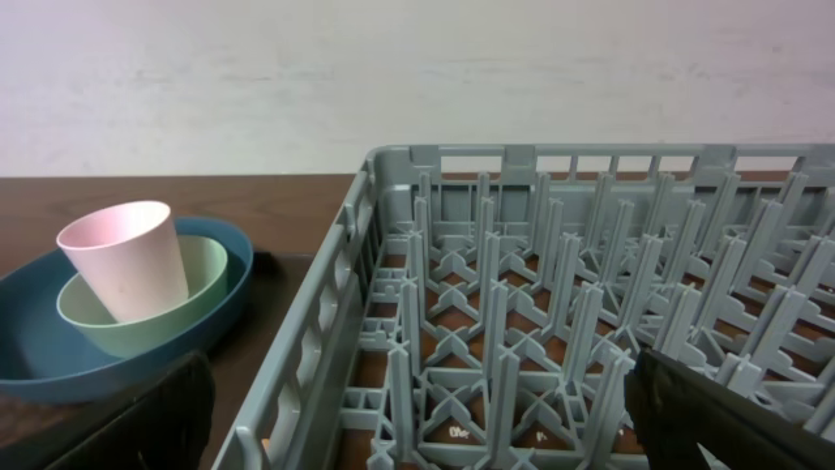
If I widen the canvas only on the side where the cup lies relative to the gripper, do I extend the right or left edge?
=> left
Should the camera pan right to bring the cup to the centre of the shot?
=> no
